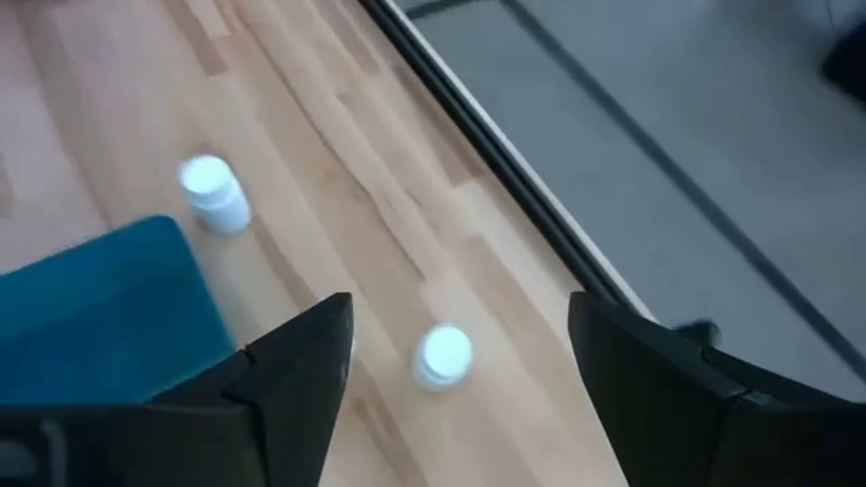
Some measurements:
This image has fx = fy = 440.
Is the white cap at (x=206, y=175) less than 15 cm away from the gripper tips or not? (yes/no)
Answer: no
